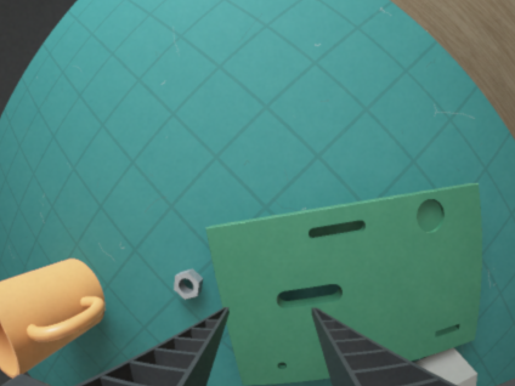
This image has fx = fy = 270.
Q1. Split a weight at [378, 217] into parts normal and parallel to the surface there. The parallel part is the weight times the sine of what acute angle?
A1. 0°.

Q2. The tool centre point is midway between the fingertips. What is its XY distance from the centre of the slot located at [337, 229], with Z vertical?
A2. 5.9 cm.

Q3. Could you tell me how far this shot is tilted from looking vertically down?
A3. 8°.

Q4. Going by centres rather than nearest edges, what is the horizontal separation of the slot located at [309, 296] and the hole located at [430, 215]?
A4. 10.1 cm.

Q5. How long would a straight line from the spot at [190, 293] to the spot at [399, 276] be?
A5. 15.1 cm.

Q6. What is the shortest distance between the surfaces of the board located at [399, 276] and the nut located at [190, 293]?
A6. 1.5 cm.

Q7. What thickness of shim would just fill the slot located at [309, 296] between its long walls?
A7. 1.4 cm.

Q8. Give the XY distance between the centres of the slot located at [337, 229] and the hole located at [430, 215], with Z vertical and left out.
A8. 6.9 cm.

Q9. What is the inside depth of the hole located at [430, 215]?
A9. 0.4 cm.

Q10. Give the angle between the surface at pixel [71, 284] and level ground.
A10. 90°.

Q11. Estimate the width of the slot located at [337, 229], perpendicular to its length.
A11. 0.8 cm.

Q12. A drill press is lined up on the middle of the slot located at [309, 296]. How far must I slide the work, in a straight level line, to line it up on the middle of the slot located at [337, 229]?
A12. 4.9 cm.

